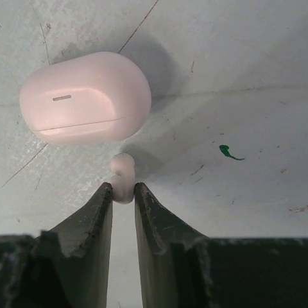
estimated 3D distance, the pale pink earbud @ [124, 172] to the closed pale pink case @ [85, 97]:
2 in
nearest to cam (the pale pink earbud @ [124, 172]|the closed pale pink case @ [85, 97]):
The closed pale pink case
length (the pale pink earbud @ [124, 172]):
1 in
